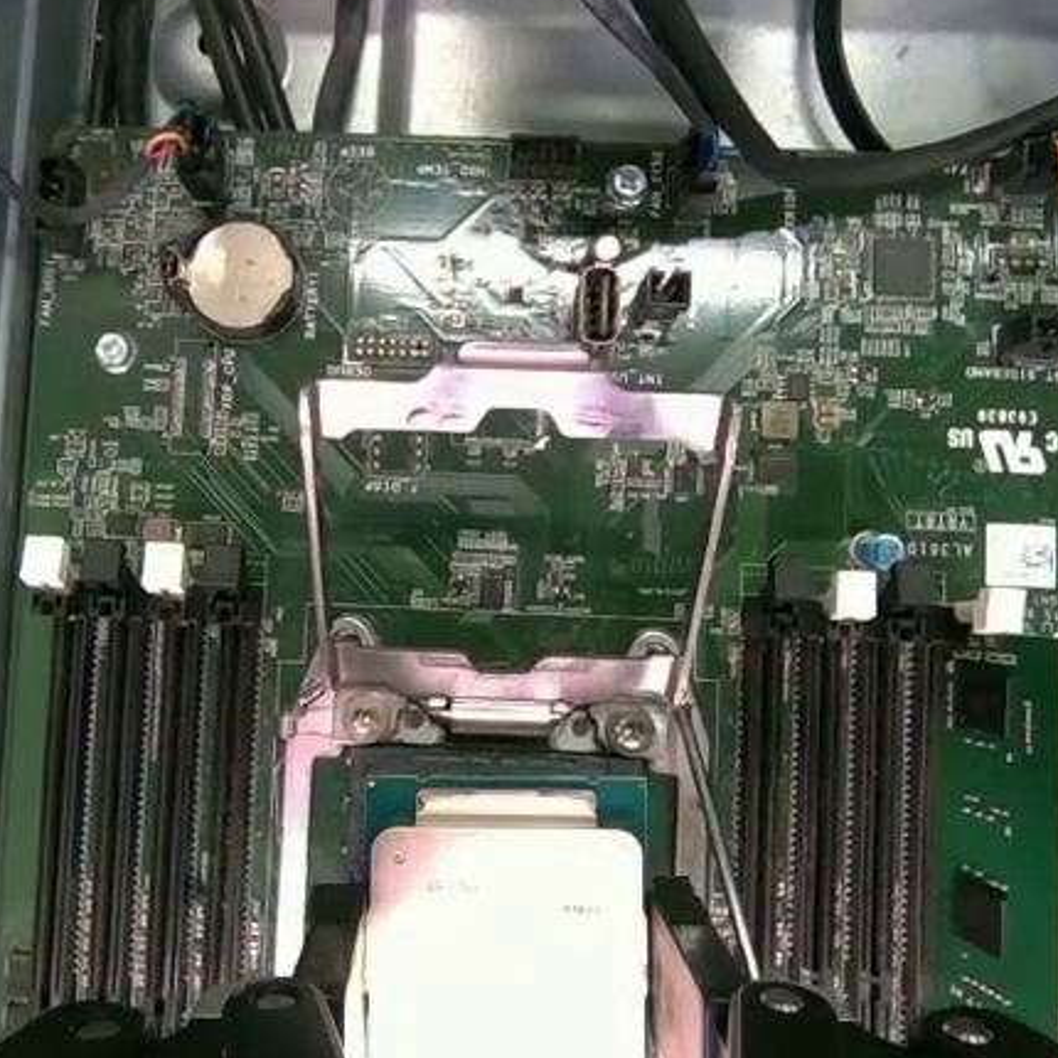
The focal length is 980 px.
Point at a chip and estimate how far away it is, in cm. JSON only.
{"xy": [978, 899], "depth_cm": 15.7}
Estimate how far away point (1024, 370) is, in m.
0.180
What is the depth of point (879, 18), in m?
0.198
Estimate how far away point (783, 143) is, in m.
0.196
